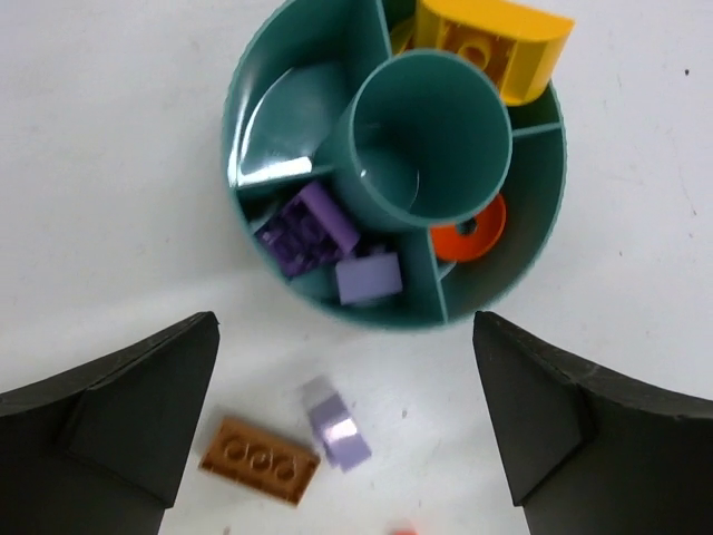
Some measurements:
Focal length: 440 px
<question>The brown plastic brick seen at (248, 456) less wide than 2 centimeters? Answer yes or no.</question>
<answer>No</answer>
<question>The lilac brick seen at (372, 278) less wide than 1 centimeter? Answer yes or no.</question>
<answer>No</answer>
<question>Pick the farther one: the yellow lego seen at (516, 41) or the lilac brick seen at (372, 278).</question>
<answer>The lilac brick</answer>
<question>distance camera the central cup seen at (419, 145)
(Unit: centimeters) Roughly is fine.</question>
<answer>~23 centimeters</answer>
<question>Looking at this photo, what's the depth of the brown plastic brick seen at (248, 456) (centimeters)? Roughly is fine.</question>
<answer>~26 centimeters</answer>
